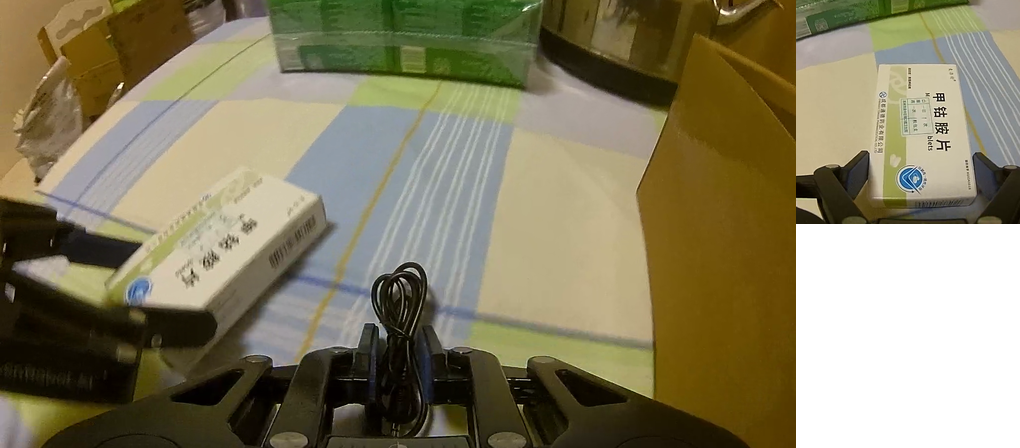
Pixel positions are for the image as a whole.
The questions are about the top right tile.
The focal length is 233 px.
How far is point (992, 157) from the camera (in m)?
0.182
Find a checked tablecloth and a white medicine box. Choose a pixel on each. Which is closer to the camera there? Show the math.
Checked tablecloth: at (808, 101), depth: about 21.2 cm
White medicine box: at (923, 132), depth: about 15.9 cm
Depths: 15.9 < 21.2
Answer: white medicine box
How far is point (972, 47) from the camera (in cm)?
26.4
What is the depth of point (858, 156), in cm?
13.7
